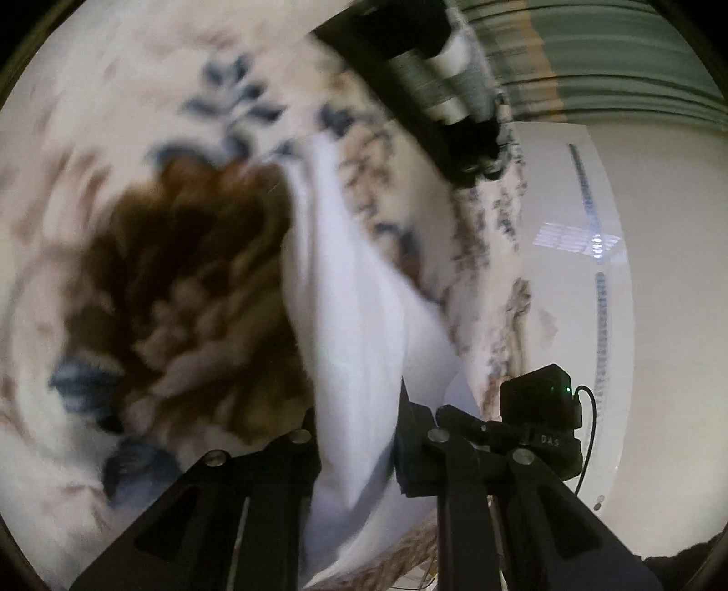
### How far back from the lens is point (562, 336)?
About 0.796m.

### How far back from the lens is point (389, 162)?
About 0.257m.

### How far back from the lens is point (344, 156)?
About 0.210m.

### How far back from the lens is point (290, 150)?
About 0.166m.

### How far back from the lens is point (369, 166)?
About 0.234m.

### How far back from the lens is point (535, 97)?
About 0.955m.

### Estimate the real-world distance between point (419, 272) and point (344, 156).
About 0.148m.

